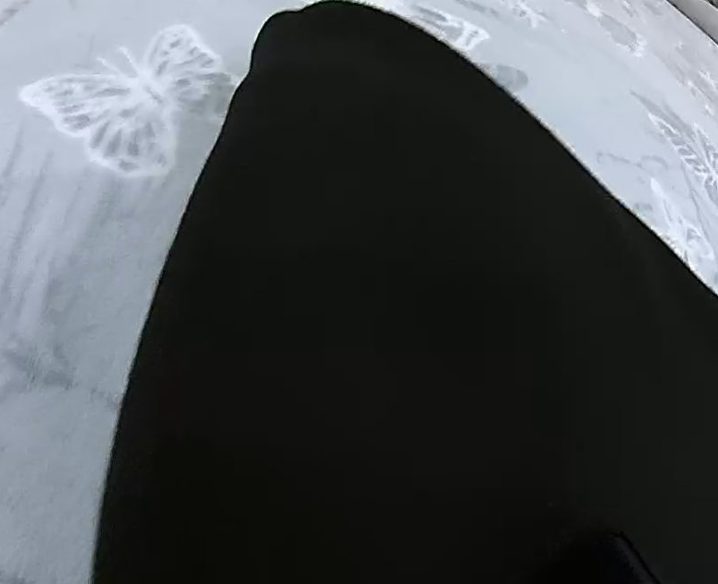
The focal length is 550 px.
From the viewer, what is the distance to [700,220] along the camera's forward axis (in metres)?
0.29

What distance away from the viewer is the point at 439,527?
106mm

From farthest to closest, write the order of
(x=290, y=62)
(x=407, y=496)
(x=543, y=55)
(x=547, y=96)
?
(x=543, y=55), (x=547, y=96), (x=290, y=62), (x=407, y=496)

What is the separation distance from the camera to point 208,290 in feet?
0.37

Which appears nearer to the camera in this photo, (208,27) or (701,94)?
(208,27)

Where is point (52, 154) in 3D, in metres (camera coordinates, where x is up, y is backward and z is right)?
(0.043, -0.140, -0.087)

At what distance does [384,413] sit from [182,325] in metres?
0.04

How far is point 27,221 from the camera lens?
4.98 inches

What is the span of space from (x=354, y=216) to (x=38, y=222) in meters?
0.08

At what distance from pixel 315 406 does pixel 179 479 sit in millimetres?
31

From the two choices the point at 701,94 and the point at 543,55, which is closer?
the point at 543,55

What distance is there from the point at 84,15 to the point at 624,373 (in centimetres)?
22.6

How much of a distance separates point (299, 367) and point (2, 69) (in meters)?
0.15

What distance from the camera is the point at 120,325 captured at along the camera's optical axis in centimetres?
12.4

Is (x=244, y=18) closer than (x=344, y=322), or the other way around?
(x=344, y=322)

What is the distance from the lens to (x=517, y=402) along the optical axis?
0.13 metres

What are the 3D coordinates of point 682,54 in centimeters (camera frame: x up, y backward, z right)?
(32.4, -57.9, 39.7)

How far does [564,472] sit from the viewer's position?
124mm

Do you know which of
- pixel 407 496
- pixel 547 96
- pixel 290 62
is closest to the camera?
pixel 407 496

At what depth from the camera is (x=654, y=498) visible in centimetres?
13.3

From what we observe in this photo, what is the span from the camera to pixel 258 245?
4.84 inches

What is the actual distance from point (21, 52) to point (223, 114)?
8.0 centimetres

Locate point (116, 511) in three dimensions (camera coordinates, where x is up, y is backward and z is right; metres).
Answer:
(-0.036, -0.085, -0.043)
